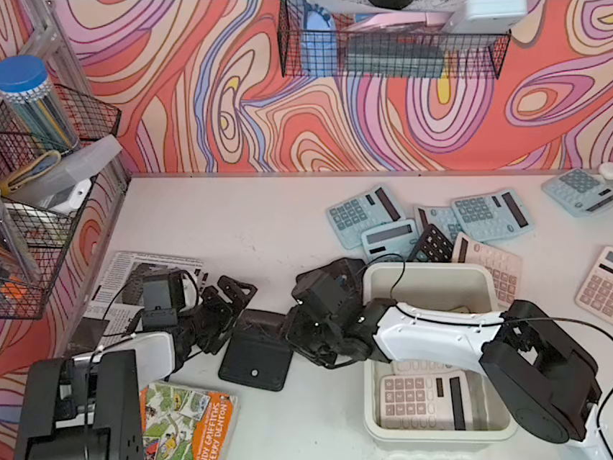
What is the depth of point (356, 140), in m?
1.201
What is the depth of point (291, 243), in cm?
111.3
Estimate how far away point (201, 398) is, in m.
0.833
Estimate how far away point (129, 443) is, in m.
0.478
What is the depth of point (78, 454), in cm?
45.2
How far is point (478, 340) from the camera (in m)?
0.569
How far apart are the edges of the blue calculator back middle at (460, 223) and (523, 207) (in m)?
0.147
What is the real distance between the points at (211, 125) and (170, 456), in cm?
67.6
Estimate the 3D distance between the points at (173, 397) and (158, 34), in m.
0.654
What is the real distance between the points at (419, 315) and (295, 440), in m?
0.346
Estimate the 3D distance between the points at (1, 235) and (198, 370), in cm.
39.2
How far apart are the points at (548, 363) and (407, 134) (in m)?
0.716
